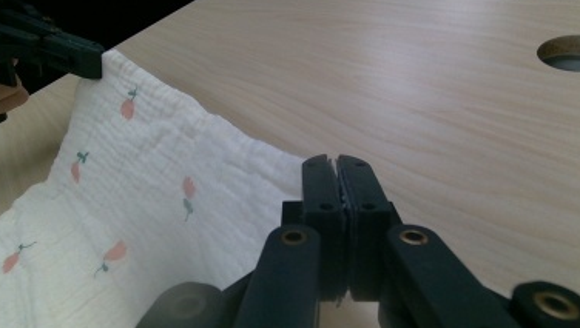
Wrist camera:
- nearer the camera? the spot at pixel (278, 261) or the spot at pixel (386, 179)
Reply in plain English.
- It's the spot at pixel (278, 261).
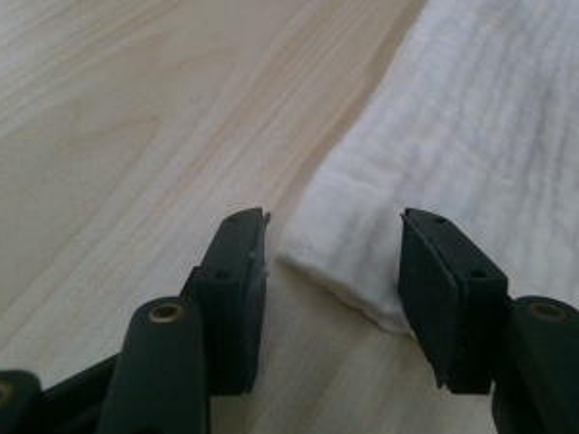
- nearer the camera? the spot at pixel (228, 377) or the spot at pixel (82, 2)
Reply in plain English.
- It's the spot at pixel (228, 377).
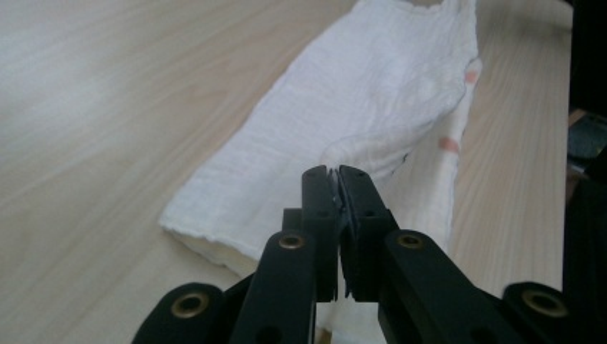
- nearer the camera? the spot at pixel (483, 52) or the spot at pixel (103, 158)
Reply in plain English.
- It's the spot at pixel (103, 158).
